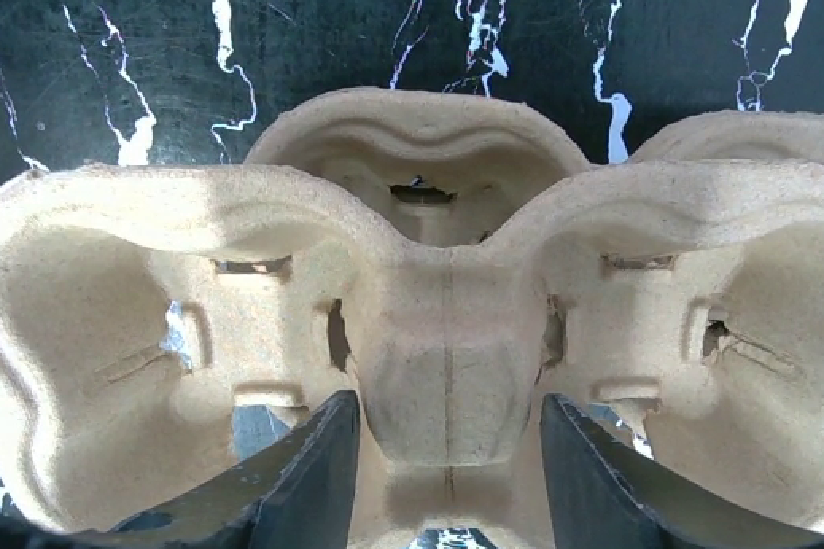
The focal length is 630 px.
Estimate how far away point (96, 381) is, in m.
0.149
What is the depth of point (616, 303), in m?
0.169
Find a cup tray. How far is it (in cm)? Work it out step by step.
Pixel: (132, 303)
Edges: (453, 96), (453, 527)
Size in the image = 527 − 96 = 431 px
Real size ≈ 10.8 cm
Depth = focal length × real size / size in the image = 630 × 10.8 / 431 = 15.8 cm
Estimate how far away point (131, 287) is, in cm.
15.6
